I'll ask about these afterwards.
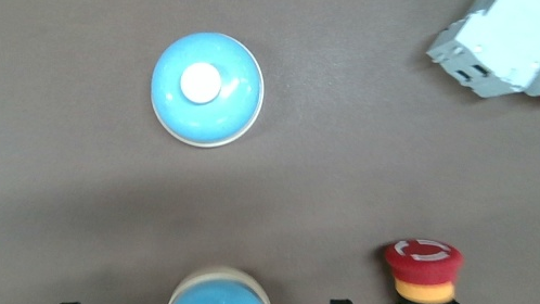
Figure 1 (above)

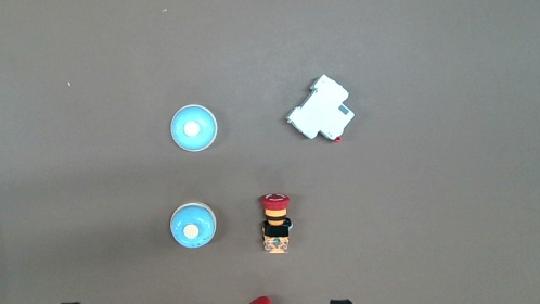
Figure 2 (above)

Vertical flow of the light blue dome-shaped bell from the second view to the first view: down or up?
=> up
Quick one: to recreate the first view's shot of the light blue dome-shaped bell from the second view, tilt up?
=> no
